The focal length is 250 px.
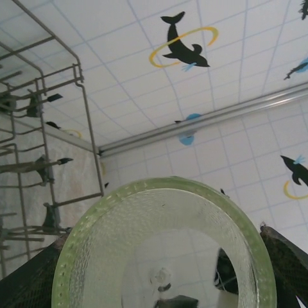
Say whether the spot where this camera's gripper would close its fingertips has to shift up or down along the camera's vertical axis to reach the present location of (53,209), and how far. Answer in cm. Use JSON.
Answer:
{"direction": "down", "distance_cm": 5.0}

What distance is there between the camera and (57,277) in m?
0.07

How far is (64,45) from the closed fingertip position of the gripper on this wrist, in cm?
37.0

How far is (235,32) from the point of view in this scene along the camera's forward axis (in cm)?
43.5

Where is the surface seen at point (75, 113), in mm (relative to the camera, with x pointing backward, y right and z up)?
(-588, -182, 94)

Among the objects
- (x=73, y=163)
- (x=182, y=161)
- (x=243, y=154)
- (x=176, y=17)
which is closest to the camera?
(x=176, y=17)

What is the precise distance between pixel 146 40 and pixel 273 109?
0.49 meters

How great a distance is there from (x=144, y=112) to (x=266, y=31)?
13.18 inches

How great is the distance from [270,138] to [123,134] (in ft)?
1.43

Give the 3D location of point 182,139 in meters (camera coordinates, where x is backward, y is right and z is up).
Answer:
(-0.789, 0.090, 0.047)

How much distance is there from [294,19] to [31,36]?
1.417ft

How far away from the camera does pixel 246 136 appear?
0.73 metres

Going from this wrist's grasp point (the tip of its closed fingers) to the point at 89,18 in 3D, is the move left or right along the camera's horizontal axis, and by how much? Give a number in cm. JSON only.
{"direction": "left", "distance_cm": 9.4}

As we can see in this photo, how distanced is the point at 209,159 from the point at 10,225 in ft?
1.76

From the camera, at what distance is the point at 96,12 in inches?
13.33

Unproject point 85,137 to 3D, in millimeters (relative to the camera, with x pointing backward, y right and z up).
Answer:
(-735, -196, 47)

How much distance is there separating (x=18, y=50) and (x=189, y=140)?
0.53m

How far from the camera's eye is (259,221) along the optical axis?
2.241 feet

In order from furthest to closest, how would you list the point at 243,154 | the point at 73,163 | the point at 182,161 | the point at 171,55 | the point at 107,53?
the point at 182,161 > the point at 243,154 > the point at 73,163 > the point at 171,55 > the point at 107,53

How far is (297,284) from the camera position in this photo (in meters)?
0.07

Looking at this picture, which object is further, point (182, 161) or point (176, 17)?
point (182, 161)

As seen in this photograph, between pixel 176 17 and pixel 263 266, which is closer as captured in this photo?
pixel 263 266

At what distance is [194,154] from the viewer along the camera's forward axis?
0.77 metres

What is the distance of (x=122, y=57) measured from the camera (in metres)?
0.44

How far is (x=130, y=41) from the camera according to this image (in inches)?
16.01

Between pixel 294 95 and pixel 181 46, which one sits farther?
pixel 294 95

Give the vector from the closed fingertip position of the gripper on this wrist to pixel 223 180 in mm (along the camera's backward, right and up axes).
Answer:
(-636, 199, -45)
